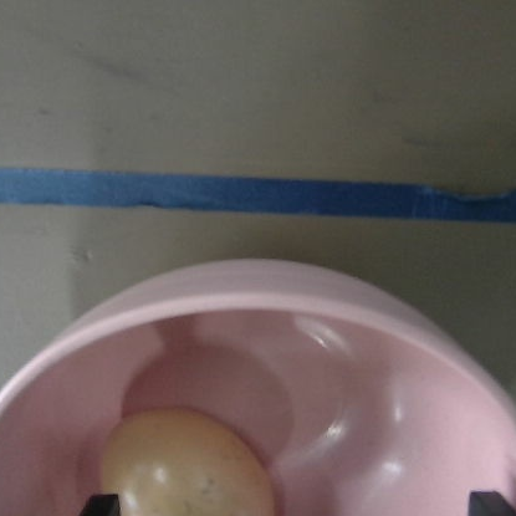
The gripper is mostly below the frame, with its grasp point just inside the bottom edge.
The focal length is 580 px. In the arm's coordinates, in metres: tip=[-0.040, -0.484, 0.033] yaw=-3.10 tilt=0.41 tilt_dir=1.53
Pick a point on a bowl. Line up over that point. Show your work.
Bowl: pixel (373, 423)
Going straight down, the gripper lands at: (287, 443)
Error right in the picture ≈ 0.026 m
Error up in the picture ≈ 0.013 m
Picture right, in the arm's axes = (cos(yaw), sin(yaw)) = (cos(-3.10), sin(-3.10)) = (-0.999, -0.042)
Picture up, in the arm's axes = (-sin(yaw), cos(yaw)) = (0.042, -0.999)
Move = error right × picture right + error up × picture up = 0.026 × (-0.999, -0.042) + 0.013 × (0.042, -0.999) = (-0.025, -0.014) m
New position = tip + move = (-0.040, -0.484) + (-0.025, -0.014) = (-0.065, -0.498) m
Distance to move = √((-0.025)² + (-0.014)²) = 0.029 m
Lined up before moving (within 0.02 m)? 0.029 ≥ 0.02, so no
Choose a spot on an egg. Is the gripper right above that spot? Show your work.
Egg: pixel (194, 490)
Going straight down, the gripper lands at: (287, 443)
Error right in the picture ≈ -0.027 m
Error up in the picture ≈ 0.002 m
Picture right, in the arm's axes = (cos(yaw), sin(yaw)) = (cos(-3.10), sin(-3.10)) = (-0.999, -0.042)
Picture up, in the arm's axes = (-sin(yaw), cos(yaw)) = (0.042, -0.999)
Move = error right × picture right + error up × picture up = -0.027 × (-0.999, -0.042) + 0.002 × (0.042, -0.999) = (0.027, -0.001) m
New position = tip + move = (-0.040, -0.484) + (0.027, -0.001) = (-0.013, -0.485) m
Distance to move = √(0.027² + (-0.001)²) = 0.027 m
Lined up (within 0.02 m)? 0.027 ≥ 0.02, so no
